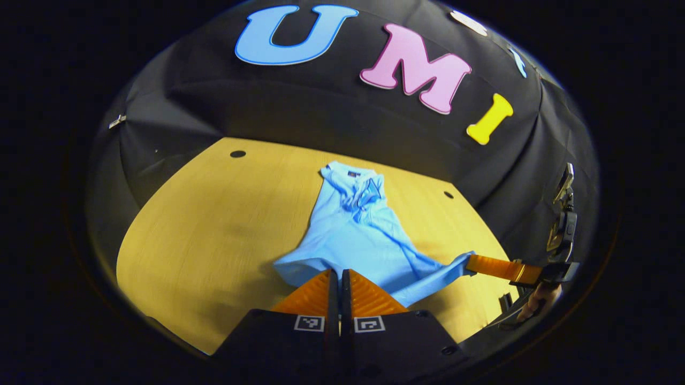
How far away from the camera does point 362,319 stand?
0.062 meters

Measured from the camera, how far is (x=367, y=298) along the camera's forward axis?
89 millimetres

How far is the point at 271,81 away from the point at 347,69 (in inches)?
8.61

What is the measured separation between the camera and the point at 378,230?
0.341 m

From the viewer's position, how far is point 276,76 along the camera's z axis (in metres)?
0.345

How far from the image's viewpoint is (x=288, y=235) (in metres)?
0.288

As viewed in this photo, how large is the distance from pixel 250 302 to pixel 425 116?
0.687 meters

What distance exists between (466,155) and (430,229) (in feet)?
1.540

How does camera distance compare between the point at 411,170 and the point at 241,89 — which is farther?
the point at 411,170

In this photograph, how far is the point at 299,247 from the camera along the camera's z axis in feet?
0.861

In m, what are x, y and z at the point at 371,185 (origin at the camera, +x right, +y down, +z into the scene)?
(0.073, -0.030, 0.406)

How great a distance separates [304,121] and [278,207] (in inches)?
13.60

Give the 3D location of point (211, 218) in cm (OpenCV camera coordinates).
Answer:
(-25.2, 5.0, 25.9)

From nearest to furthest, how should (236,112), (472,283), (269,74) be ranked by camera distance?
(472,283) < (269,74) < (236,112)

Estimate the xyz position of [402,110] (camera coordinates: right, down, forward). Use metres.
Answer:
(0.194, -0.307, 0.458)

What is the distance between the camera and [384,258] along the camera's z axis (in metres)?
0.287

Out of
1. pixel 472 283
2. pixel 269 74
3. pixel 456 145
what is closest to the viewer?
pixel 472 283

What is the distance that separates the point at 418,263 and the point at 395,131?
0.469 metres

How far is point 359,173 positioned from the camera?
1.743 ft

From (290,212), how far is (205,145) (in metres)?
0.534

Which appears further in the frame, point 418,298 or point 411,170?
point 411,170

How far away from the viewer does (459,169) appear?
0.648 metres

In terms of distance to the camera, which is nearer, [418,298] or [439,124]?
[418,298]
